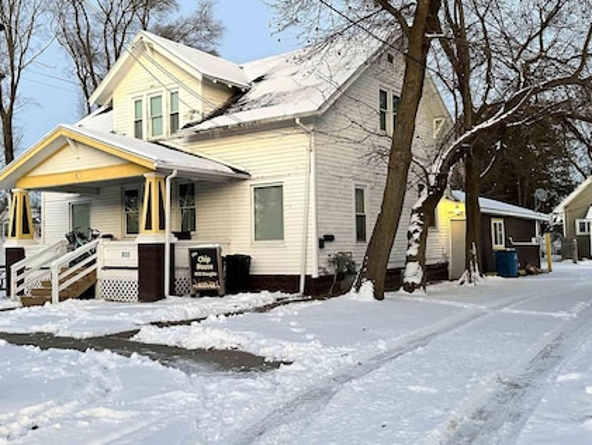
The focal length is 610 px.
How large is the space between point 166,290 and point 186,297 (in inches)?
19.3

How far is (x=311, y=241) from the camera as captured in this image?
15.1 metres

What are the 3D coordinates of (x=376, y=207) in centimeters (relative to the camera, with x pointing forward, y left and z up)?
(1791, -234, 43)

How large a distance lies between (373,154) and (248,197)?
399 centimetres

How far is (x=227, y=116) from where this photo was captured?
16659mm

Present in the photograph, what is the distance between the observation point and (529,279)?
73.2 ft

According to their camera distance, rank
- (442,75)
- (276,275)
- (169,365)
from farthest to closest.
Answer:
(442,75) > (276,275) > (169,365)

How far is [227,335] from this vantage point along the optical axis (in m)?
8.74

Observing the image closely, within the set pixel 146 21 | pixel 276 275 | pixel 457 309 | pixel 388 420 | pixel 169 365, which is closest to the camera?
pixel 388 420

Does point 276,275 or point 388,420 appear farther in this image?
point 276,275

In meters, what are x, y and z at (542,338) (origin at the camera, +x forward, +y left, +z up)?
(8.60, -3.42, -1.61)

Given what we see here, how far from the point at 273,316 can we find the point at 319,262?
14.3ft

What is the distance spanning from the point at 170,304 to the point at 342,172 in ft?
19.7

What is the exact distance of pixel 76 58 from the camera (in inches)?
1298

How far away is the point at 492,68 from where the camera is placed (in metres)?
18.0

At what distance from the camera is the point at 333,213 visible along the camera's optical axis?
15923 millimetres

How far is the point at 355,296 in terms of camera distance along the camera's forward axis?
1301 centimetres

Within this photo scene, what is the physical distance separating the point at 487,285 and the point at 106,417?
15.6 m

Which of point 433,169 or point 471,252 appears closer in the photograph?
point 433,169

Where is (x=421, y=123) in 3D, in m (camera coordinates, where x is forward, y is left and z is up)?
(21.56, -4.39, 3.48)

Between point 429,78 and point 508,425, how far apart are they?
17.0m

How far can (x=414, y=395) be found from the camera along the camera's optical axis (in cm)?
572

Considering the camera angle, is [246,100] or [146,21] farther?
[146,21]
